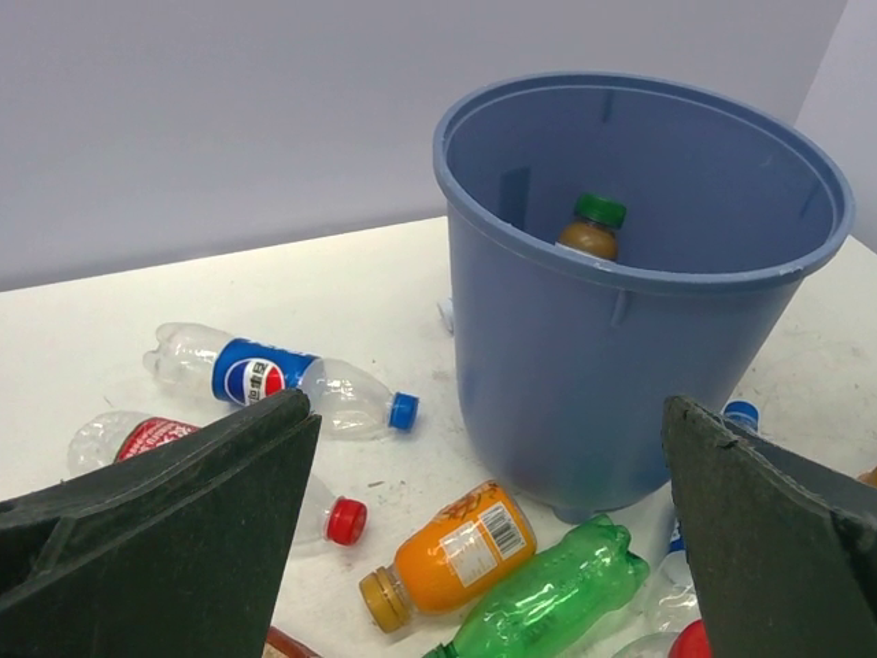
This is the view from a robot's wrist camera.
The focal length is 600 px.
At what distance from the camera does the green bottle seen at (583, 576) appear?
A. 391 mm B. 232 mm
A
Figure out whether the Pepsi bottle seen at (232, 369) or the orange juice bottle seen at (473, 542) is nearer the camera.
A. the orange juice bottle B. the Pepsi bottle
A
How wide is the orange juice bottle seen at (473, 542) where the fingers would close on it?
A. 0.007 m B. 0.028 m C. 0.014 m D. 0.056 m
D
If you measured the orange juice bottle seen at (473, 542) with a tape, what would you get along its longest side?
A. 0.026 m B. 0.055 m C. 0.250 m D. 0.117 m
D
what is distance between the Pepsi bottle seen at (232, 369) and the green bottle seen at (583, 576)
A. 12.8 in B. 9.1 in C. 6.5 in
A
